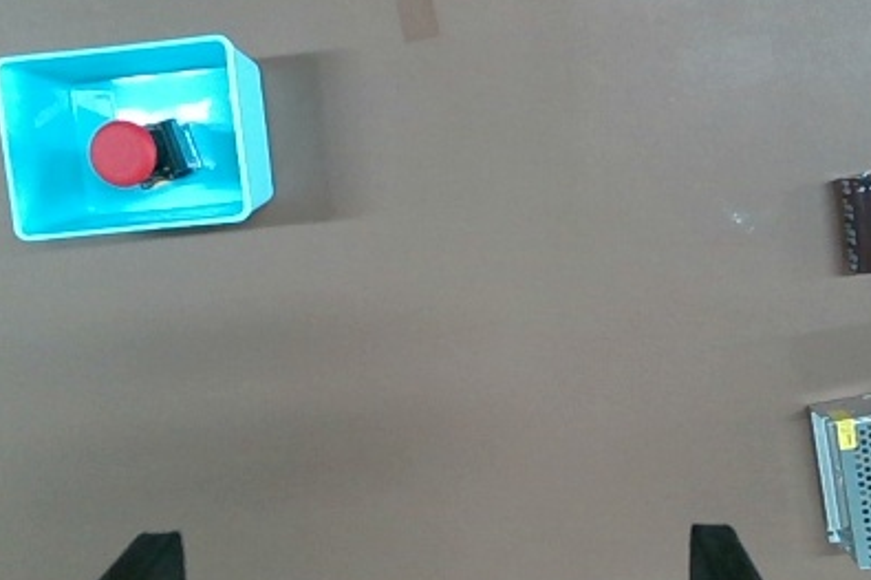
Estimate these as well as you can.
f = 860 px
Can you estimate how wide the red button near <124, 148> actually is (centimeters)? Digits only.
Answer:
3.8
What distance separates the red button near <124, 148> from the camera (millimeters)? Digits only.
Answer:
492
